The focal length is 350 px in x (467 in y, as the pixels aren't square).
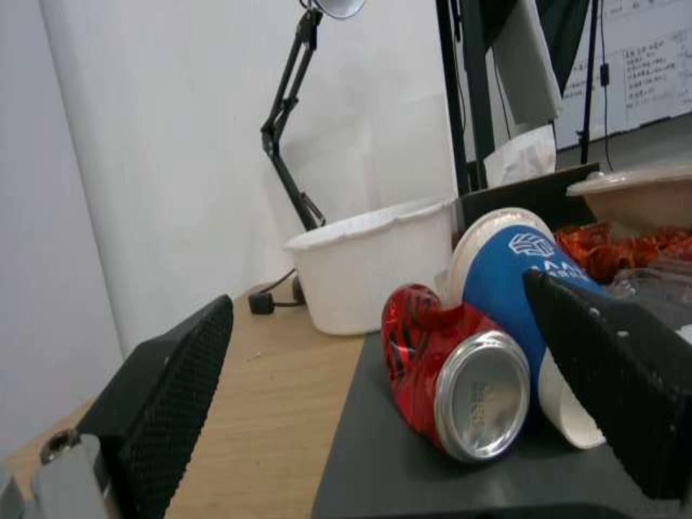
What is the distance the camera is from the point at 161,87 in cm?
81.7

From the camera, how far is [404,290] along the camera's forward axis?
0.278 metres

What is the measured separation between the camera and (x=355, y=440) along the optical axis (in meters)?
0.231

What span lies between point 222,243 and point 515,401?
0.780 metres

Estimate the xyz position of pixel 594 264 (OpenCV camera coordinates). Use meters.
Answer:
(0.256, 0.000, 0.359)

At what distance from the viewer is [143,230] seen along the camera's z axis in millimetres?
886

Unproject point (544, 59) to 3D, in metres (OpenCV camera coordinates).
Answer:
(0.626, -0.485, 1.095)

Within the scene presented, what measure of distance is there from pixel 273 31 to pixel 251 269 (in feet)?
1.323

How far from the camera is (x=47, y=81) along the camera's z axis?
0.808m

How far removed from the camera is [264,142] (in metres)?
0.718

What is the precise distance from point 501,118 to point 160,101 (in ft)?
6.470

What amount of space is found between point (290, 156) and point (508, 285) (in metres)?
0.645

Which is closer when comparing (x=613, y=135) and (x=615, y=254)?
(x=615, y=254)

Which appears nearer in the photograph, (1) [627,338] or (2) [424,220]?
(1) [627,338]

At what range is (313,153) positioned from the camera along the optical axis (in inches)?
30.52

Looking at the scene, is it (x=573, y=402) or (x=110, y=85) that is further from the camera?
(x=110, y=85)

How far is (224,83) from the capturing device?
789 mm

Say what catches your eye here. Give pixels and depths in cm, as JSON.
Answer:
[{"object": "crushed red can", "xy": [450, 379], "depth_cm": 17.3}, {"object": "blue paper cup", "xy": [526, 288], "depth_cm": 11.4}]
